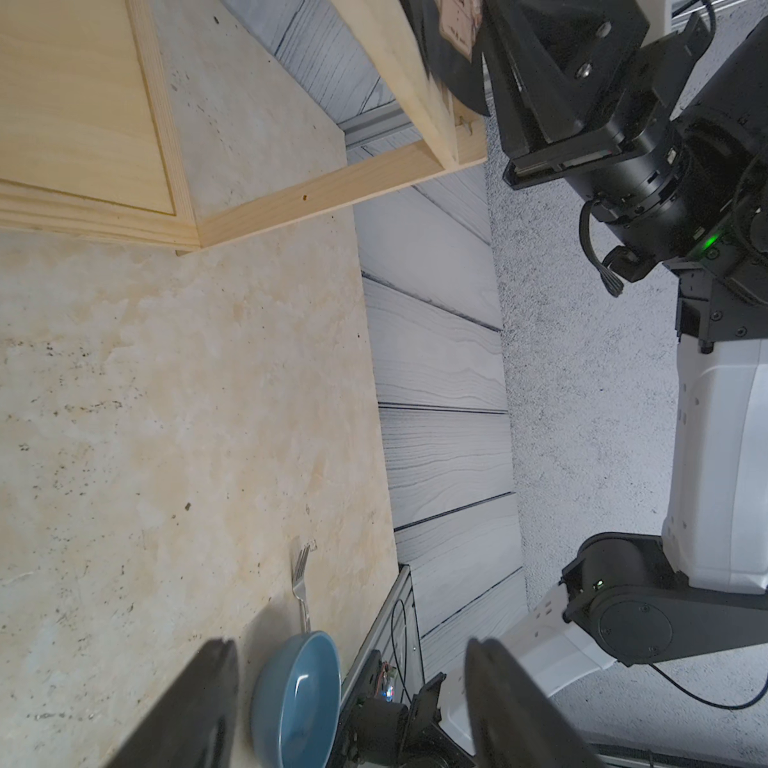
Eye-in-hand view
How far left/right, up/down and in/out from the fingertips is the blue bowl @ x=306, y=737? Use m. left 0.032, then down 0.352, then forward 0.167
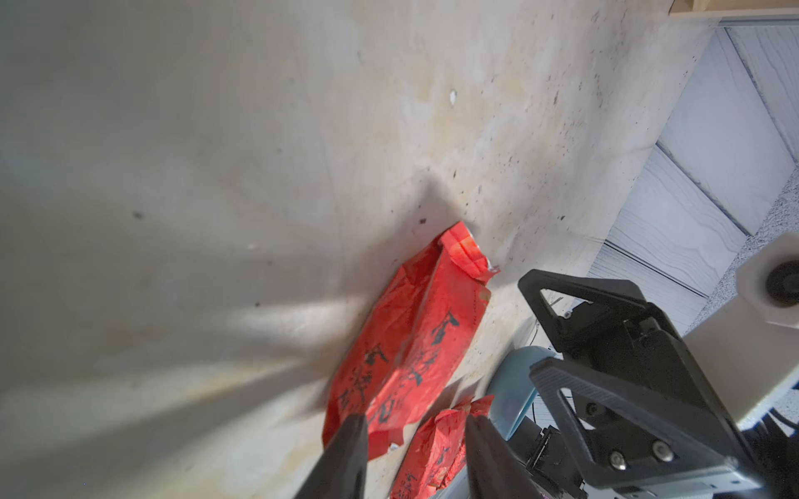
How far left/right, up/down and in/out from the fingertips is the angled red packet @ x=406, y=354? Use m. left 0.001, then up 0.022, then forward 0.007
